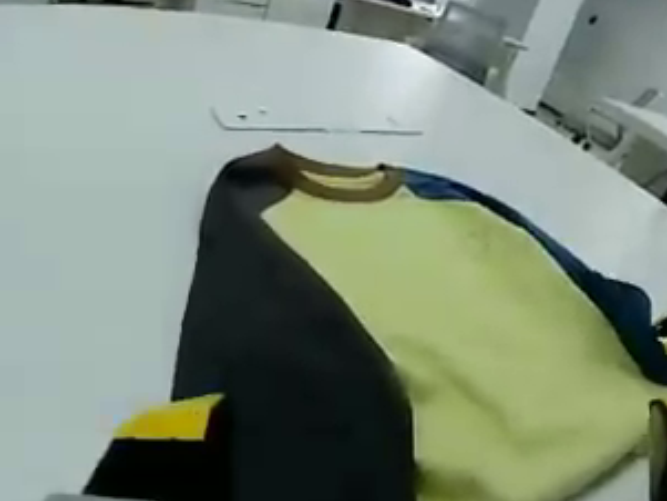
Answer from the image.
- the dark grey sleeve at (286, 397) depth from viewpoint: 0.217 m.
- brown collar visible: Yes.
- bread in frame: No.
